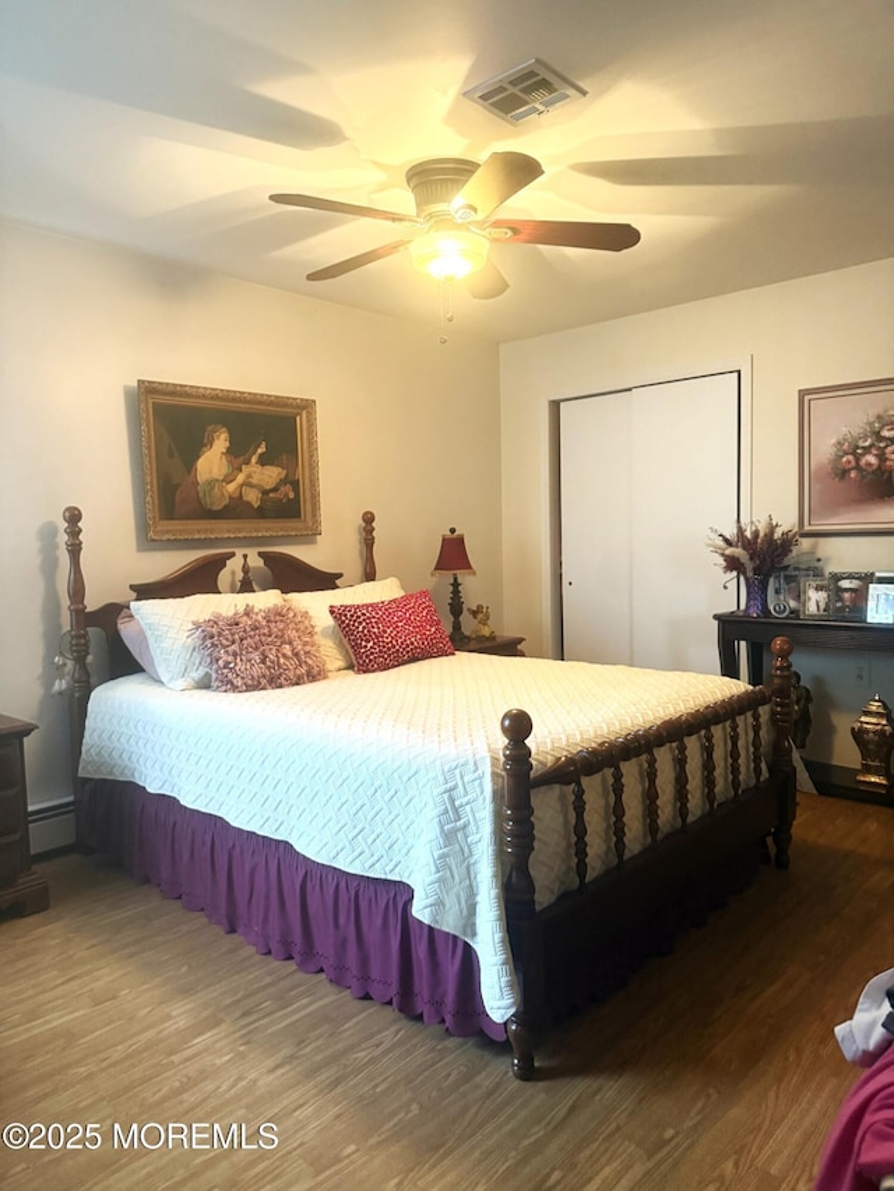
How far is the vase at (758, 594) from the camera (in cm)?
405.1
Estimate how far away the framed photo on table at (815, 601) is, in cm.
393.0
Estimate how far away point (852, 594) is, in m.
3.854
